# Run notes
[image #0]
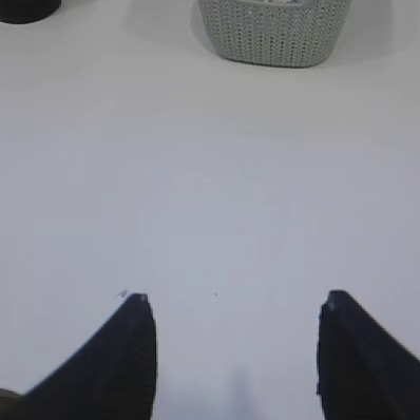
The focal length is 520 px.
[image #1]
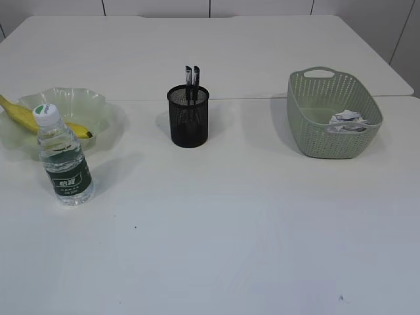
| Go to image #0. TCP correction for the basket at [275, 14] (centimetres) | 4.6 to the right / 3.1 up |
